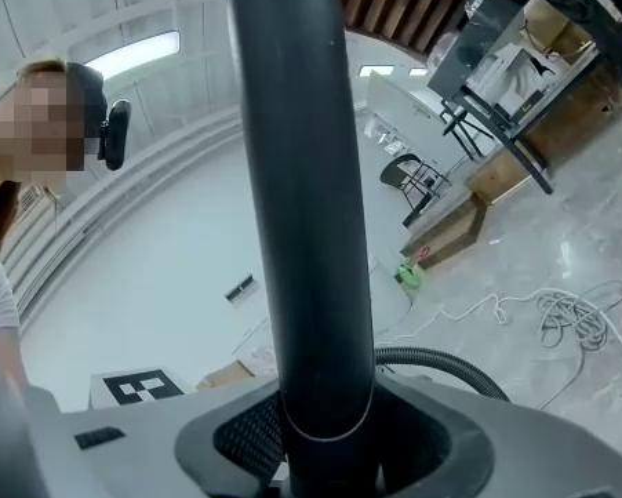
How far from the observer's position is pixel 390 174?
2.306 m

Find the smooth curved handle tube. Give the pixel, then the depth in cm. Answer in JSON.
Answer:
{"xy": [305, 261], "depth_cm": 7.3}

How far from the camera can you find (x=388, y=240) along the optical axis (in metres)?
2.253

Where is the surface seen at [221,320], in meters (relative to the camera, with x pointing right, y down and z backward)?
(-0.755, 0.580, -1.624)

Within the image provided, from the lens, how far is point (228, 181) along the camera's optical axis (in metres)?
2.230

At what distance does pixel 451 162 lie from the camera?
2.851 meters

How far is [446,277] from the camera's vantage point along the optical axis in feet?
3.887

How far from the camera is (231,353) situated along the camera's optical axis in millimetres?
1523

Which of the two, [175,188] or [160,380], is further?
[175,188]

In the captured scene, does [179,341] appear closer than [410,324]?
No

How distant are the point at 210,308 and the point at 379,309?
136.5 centimetres

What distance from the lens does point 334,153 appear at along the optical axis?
0.076 m

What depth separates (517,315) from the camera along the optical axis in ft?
1.544

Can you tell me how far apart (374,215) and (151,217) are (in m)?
2.430

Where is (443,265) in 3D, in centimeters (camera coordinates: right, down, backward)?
(98.0, 10.9, -136.8)

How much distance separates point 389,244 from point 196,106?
267.1 centimetres

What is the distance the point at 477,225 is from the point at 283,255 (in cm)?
166.9

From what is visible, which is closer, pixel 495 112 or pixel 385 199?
pixel 495 112
